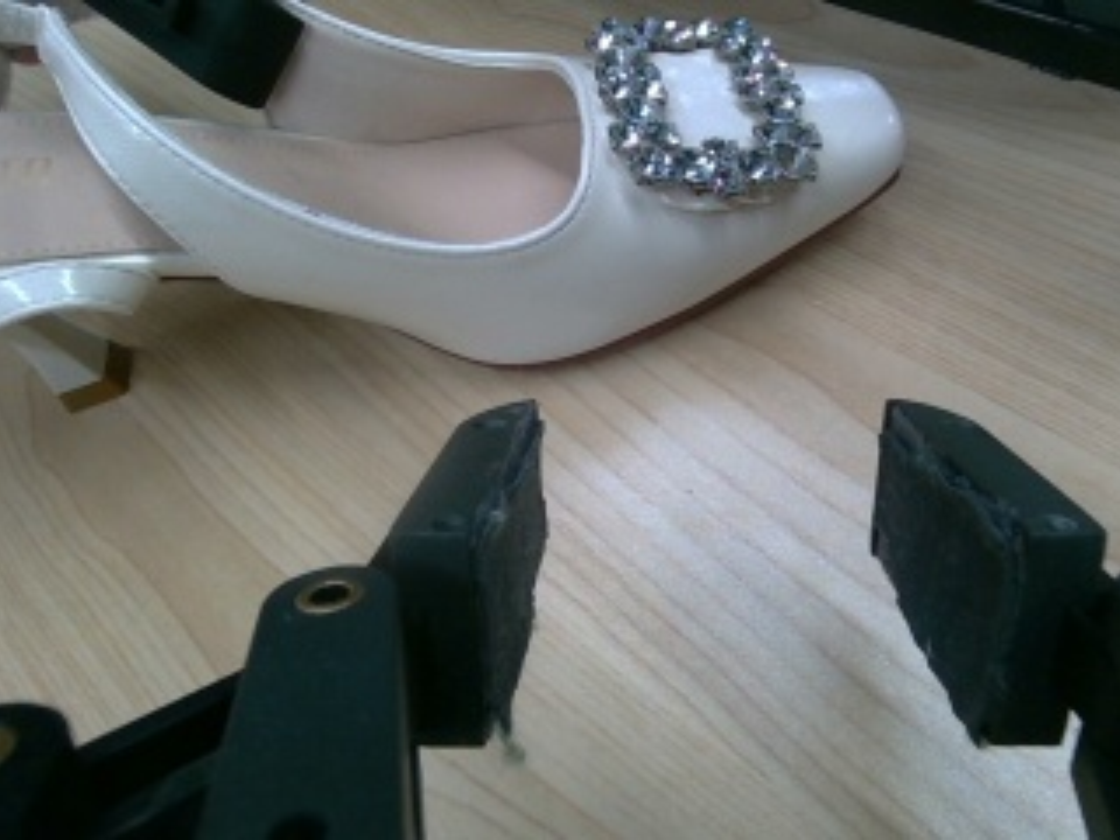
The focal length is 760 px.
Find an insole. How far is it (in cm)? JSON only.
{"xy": [15, 201], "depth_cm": 14.4}
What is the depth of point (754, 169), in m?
0.145
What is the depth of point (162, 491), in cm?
17.6
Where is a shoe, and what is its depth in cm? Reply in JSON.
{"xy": [505, 201], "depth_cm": 18.7}
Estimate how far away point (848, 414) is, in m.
0.159
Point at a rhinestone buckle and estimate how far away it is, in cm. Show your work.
Pixel: (736, 173)
Edge pixels: (614, 112), (799, 112)
Size in the image = 799 - 614 = 185 px
Physical size ~ 3.7 cm
Distance = focal length * physical size / size in the image = 760 * 3.7 / 185 = 15.2 cm
